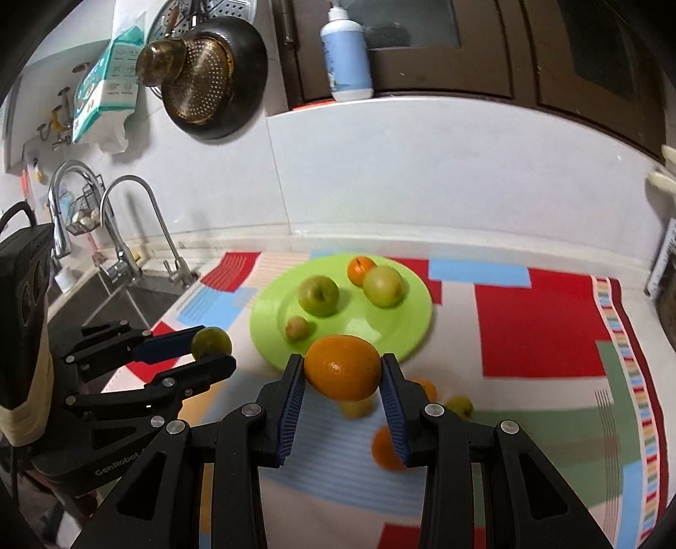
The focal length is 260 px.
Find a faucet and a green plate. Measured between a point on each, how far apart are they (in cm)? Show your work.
Faucet: at (181, 273), depth ≈ 44.4 cm
Green plate: at (397, 330), depth ≈ 27.1 cm
Difference in the image plane ≈ 38.2 cm
Depth difference = 44.4 - 27.1 = 17.3 cm
Distance = √(difference in the image plane² + depth difference²) = √(38.2² + 17.3²) = 41.9 cm
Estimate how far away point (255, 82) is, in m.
0.265
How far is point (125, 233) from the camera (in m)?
0.610
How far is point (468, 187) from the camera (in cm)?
30.3
